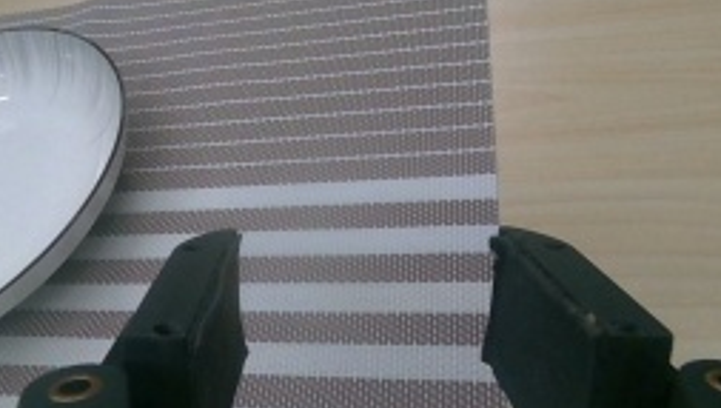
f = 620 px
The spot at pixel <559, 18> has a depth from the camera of 28.6 centimetres.
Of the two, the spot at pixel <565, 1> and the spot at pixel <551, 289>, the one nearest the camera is the spot at pixel <551, 289>.
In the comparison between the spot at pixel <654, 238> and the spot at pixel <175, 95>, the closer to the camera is the spot at pixel <654, 238>.
